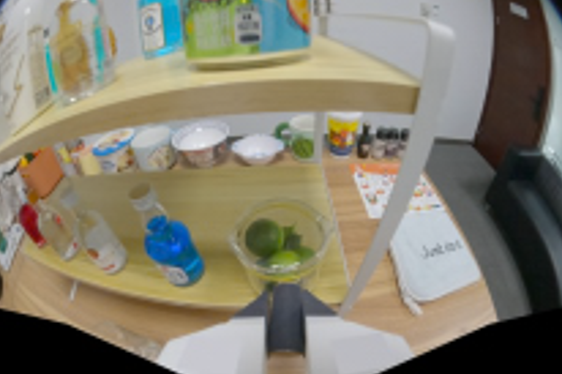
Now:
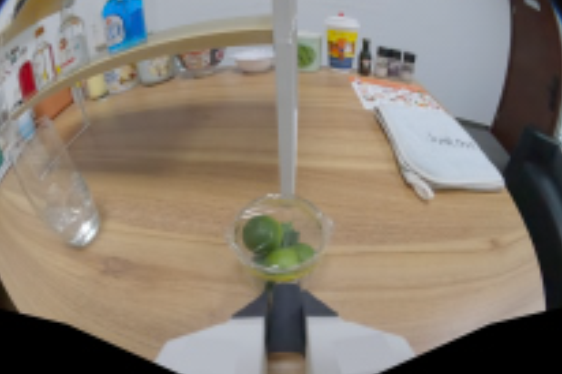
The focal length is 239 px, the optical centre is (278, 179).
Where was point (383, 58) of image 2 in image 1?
[381, 141]
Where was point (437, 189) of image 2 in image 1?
[425, 304]
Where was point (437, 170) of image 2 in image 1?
[427, 290]
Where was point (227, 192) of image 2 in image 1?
hidden
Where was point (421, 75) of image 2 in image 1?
hidden
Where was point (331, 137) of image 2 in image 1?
[346, 264]
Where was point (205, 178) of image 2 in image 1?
hidden
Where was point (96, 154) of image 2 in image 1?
hidden
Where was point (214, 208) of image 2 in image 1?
hidden
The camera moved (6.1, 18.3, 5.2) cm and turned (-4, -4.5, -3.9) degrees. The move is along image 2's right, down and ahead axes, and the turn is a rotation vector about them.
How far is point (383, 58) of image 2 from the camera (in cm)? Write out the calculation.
Same point in image 1: (381, 141)
Lens distortion: too large to triangulate
Depth ≈ 50.0 cm
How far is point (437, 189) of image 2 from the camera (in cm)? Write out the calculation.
Same point in image 1: (425, 304)
Lens distortion: too large to triangulate
Depth ≈ 23.8 cm
